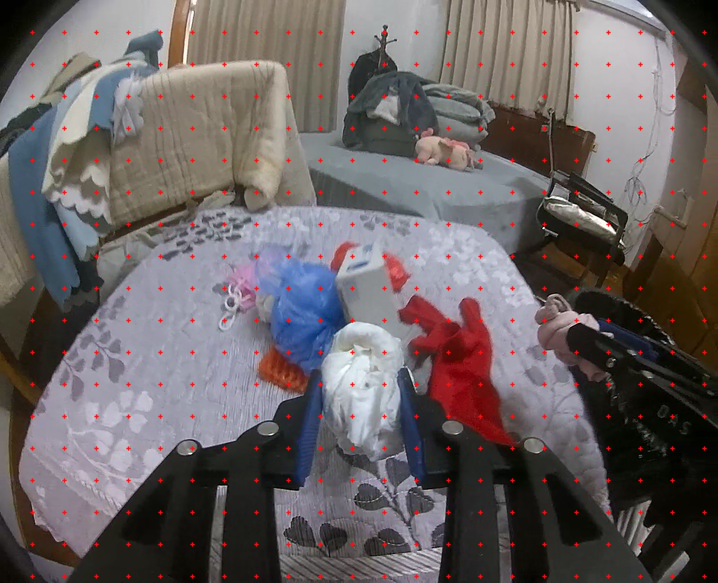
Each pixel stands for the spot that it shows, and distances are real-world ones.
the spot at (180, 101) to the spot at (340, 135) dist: 179.2 cm
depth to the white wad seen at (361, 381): 10.9 cm
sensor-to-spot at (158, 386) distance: 18.2 cm
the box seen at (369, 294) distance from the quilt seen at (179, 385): 17.6 cm
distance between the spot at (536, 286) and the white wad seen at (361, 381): 149.6 cm
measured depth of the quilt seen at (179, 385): 18.8 cm
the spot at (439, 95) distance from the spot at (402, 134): 35.3 cm
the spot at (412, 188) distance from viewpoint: 74.7 cm
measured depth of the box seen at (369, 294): 16.3 cm
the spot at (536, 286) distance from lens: 125.5 cm
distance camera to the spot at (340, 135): 180.9 cm
